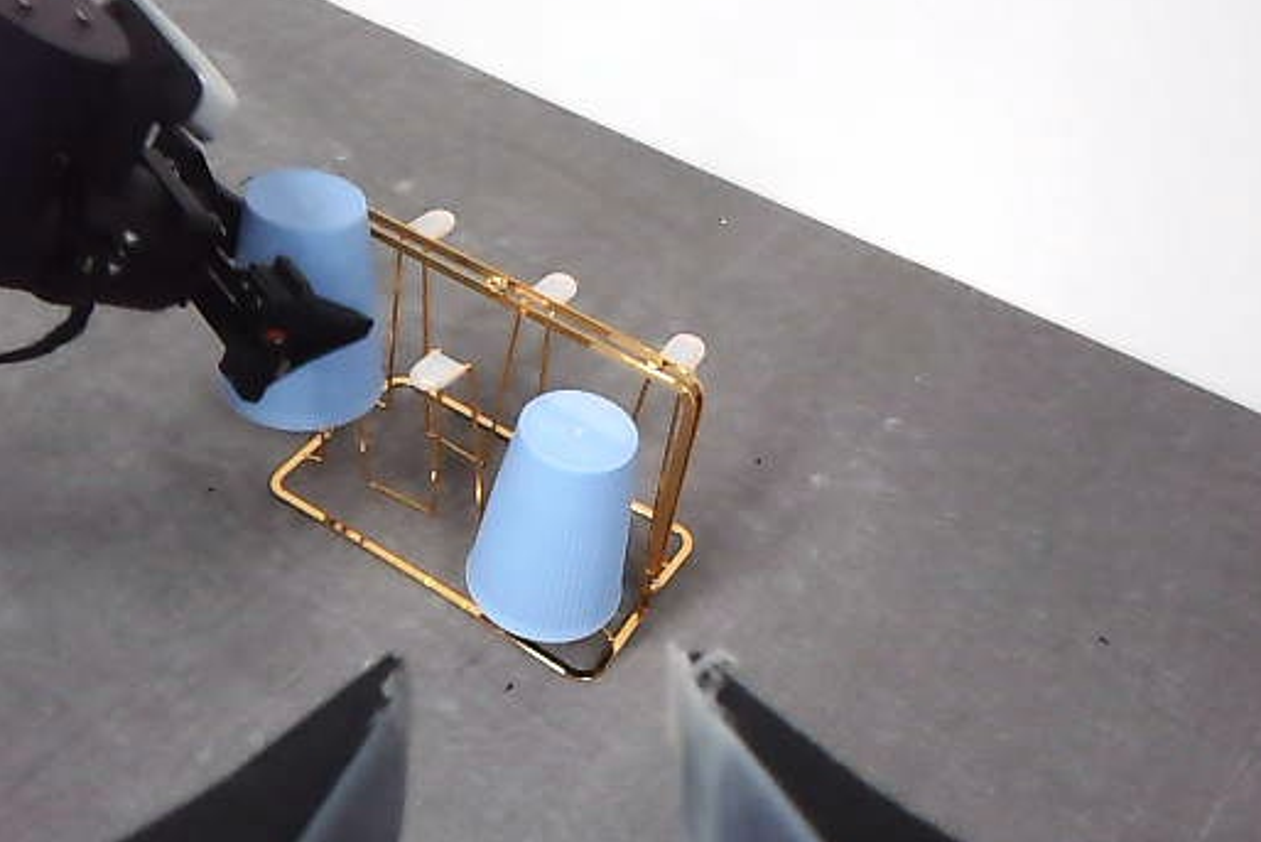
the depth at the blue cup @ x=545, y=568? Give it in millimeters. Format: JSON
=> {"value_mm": 517}
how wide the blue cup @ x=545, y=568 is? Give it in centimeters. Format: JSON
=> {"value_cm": 6.9}
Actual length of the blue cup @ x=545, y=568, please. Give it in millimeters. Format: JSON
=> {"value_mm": 125}
